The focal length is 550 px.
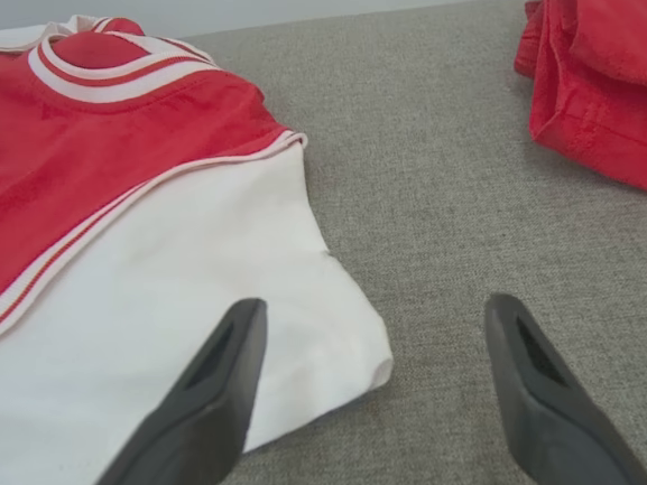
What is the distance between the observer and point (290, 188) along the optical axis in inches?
8.00

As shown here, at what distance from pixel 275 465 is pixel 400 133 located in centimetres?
14.7

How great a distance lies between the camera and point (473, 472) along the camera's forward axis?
0.131m

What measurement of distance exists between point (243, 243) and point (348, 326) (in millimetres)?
53

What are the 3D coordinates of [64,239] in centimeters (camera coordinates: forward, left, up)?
(19.6, 8.6, 0.1)

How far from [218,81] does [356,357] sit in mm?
155

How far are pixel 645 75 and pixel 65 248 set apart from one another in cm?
19.8

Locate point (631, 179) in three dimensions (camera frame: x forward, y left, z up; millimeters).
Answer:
(185, -109, 22)

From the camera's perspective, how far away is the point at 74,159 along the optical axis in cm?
24.0

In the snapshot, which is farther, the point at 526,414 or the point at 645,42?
the point at 645,42

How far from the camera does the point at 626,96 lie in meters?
0.178

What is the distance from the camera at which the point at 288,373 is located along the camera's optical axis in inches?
5.88

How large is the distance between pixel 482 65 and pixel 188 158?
156 mm

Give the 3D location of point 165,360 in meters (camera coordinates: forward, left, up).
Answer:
(0.162, 0.045, -0.034)

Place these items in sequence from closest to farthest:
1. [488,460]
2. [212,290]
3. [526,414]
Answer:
[526,414] < [488,460] < [212,290]

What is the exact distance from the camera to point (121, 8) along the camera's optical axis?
1.825ft

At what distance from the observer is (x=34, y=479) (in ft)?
0.486

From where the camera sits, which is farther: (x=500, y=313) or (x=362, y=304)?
(x=362, y=304)

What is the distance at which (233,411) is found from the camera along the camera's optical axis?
89 millimetres

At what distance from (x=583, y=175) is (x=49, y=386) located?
0.621 feet

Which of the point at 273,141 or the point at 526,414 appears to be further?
the point at 273,141

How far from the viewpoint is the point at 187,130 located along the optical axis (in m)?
0.241

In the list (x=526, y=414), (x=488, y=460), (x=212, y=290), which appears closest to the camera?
(x=526, y=414)
